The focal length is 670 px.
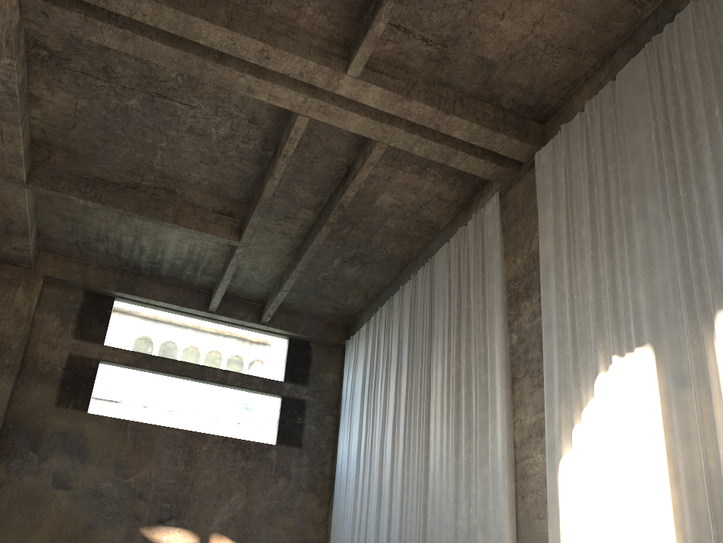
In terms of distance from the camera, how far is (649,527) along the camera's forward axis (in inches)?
273

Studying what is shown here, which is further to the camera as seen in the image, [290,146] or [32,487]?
[32,487]

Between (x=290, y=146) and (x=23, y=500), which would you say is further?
(x=23, y=500)

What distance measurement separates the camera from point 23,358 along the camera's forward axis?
15.8 m

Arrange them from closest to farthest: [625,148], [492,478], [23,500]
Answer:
[625,148]
[492,478]
[23,500]

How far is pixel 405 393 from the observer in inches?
545

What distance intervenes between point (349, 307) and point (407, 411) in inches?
203

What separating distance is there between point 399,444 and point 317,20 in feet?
26.3

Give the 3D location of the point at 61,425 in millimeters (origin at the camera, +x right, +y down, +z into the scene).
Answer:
(-7048, 3602, 15415)

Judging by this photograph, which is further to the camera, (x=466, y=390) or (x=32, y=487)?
(x=32, y=487)

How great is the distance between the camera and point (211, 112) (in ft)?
40.0

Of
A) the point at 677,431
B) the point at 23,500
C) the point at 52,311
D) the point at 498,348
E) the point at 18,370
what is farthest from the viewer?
the point at 52,311

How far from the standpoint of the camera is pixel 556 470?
8631 millimetres

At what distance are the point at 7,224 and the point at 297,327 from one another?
24.4 ft

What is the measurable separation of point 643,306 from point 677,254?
720mm

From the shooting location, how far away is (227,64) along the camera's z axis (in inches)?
417

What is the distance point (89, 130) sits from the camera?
1285 cm

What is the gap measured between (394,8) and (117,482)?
1197 centimetres

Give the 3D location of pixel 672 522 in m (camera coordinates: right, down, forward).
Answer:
(3.25, 2.60, 6.64)

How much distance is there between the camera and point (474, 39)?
10472 millimetres

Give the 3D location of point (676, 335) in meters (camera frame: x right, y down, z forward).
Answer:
(3.53, 0.71, 7.40)

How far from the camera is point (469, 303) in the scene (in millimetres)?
12318

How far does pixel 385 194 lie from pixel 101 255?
7612 mm
